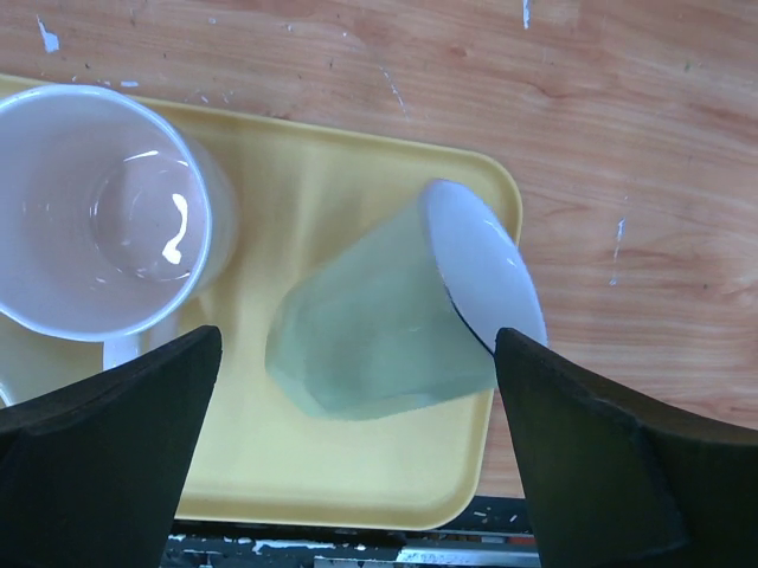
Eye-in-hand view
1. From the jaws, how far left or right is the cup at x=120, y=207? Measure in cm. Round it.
left by 12
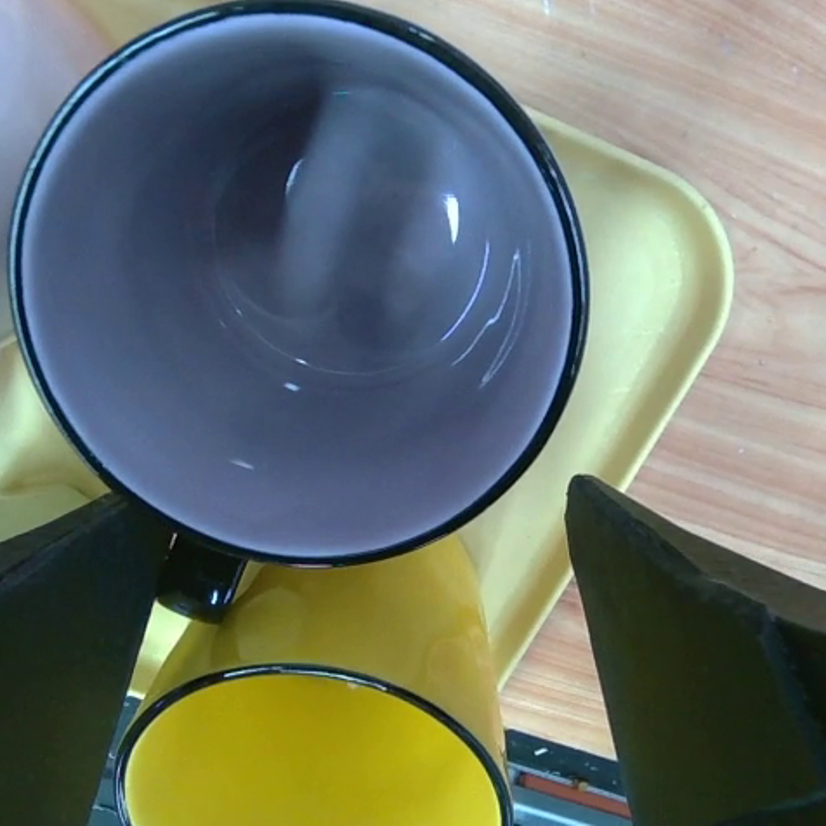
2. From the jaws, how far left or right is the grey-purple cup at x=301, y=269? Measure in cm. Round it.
left by 2
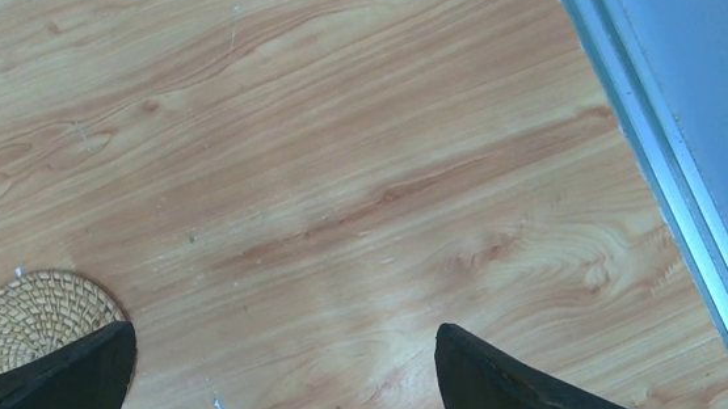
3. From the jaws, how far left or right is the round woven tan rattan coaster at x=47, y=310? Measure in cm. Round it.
left by 15
